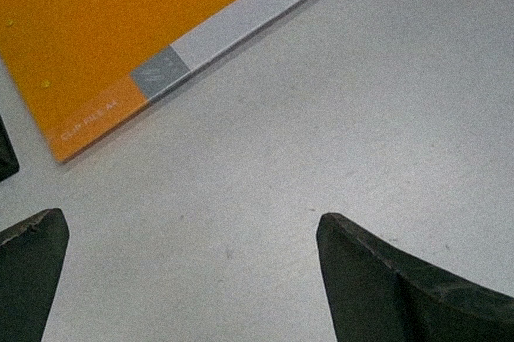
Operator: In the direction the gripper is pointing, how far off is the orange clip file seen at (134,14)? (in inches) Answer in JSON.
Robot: {"estimate_in": 11.1}
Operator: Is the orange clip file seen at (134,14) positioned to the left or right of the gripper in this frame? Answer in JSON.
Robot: {"estimate": "left"}
